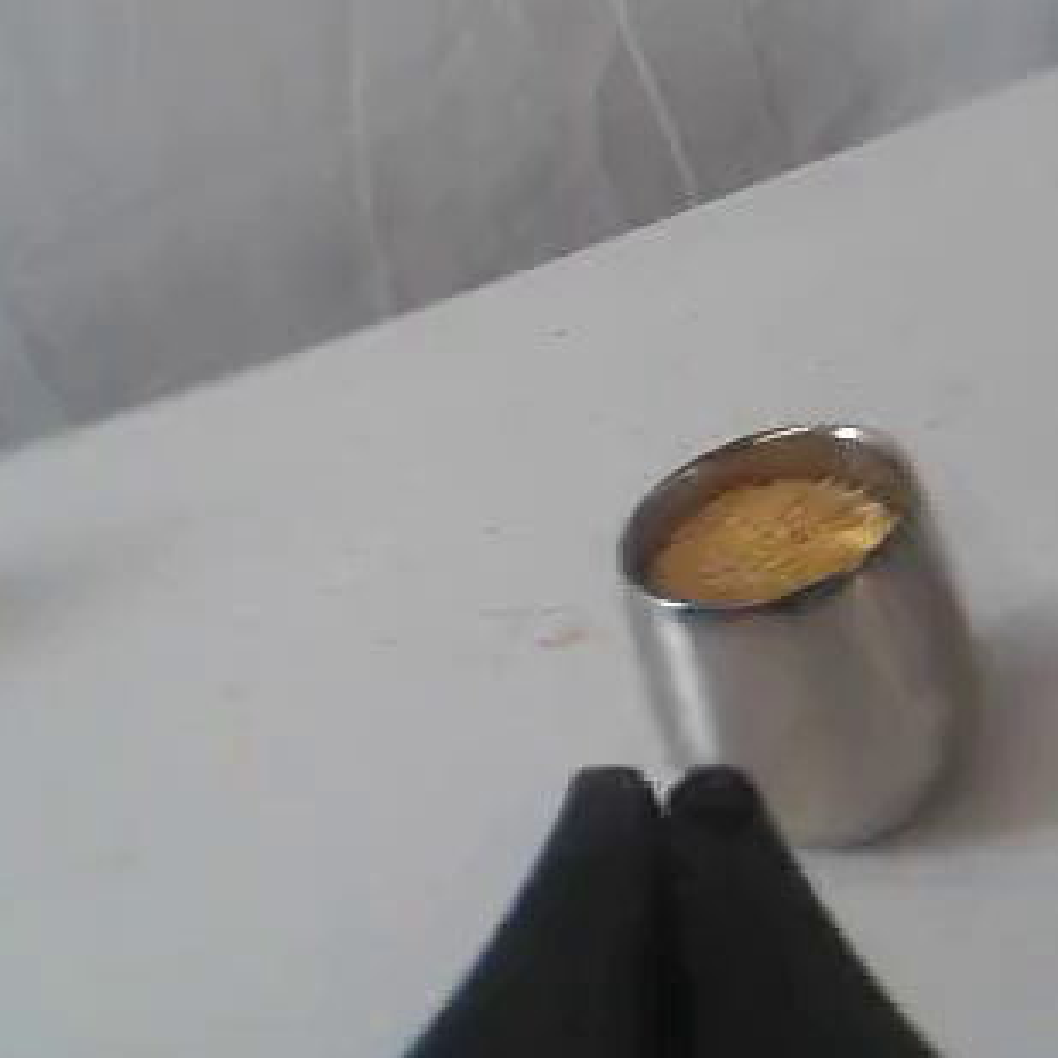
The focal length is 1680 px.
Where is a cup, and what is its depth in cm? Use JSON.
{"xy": [799, 635], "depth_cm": 33.0}
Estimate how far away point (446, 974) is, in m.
0.38
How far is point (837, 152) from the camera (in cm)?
75.7
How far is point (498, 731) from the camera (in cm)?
45.1
